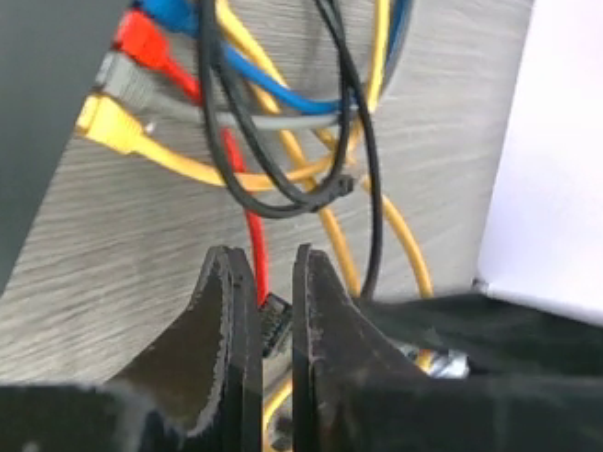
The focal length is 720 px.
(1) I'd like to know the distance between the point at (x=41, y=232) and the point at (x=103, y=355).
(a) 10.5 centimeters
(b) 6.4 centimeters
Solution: (b) 6.4 centimeters
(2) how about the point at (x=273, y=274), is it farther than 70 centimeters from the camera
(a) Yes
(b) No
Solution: (b) No
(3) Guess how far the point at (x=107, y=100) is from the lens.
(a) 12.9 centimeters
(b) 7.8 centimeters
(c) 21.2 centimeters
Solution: (c) 21.2 centimeters
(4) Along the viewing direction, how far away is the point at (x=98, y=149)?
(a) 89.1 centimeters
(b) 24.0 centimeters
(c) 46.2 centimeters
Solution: (b) 24.0 centimeters
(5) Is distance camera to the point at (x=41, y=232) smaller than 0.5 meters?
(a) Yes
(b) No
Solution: (a) Yes
